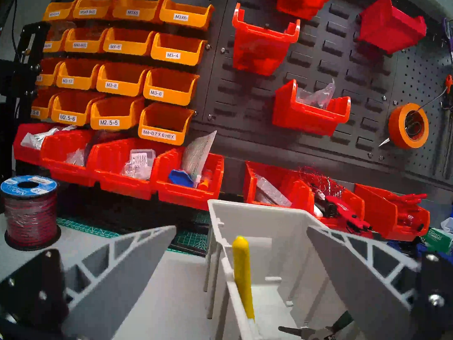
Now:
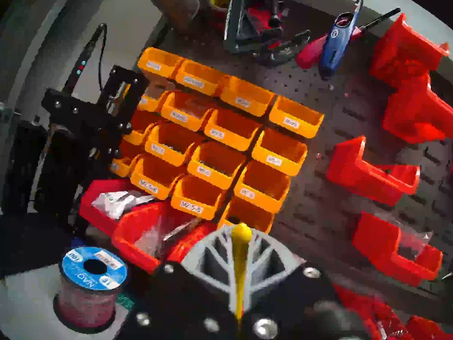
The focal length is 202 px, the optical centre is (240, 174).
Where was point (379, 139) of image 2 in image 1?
[275, 21]
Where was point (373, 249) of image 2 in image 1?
[282, 113]
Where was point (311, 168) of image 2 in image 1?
[218, 63]
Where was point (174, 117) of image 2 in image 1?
[76, 47]
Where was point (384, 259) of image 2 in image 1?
[289, 113]
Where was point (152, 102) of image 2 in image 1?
[56, 43]
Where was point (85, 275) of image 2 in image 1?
[18, 189]
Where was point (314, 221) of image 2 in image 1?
[234, 112]
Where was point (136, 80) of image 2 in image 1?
[39, 27]
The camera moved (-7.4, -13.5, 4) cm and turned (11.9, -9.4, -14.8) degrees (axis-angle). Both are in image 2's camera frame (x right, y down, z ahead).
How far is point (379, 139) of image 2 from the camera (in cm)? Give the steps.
Match in image 1: (275, 21)
Lens distortion: too large to triangulate
Estimated depth ≈ 41.5 cm
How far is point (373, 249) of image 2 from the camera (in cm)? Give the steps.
Match in image 1: (282, 113)
Lens distortion: too large to triangulate
Estimated depth ≈ 32.3 cm
